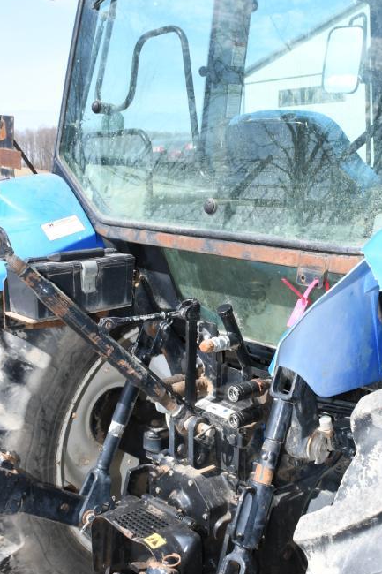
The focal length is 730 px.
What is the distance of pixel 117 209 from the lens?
247 centimetres

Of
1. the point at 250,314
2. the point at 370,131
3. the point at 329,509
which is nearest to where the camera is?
the point at 329,509

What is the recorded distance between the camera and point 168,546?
6.58 ft

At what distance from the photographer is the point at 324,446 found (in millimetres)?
1960

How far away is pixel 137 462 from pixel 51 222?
99cm

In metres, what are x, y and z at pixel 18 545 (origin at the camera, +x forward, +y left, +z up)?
(2.40, 0.56, -0.85)

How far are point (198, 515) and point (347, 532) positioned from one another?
2.67 ft

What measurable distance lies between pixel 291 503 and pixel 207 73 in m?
1.33

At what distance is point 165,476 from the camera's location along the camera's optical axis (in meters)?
2.24

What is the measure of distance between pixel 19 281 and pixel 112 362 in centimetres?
38

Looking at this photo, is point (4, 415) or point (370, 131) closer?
point (370, 131)

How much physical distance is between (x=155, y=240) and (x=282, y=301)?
1.45ft

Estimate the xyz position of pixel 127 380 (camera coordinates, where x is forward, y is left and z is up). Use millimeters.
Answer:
(2302, 200, -293)

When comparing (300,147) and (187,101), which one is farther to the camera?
(187,101)

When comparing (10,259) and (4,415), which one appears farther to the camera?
(4,415)

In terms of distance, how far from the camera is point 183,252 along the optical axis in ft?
7.67

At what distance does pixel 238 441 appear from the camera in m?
2.17

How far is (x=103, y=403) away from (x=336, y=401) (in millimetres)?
1000

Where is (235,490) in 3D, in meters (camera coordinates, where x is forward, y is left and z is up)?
(2.17, -0.13, -0.60)

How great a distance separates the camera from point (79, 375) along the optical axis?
2.55 m

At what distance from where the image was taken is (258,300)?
218cm

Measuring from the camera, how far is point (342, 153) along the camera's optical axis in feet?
6.21

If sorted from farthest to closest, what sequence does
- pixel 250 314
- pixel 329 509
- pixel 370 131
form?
pixel 250 314, pixel 370 131, pixel 329 509
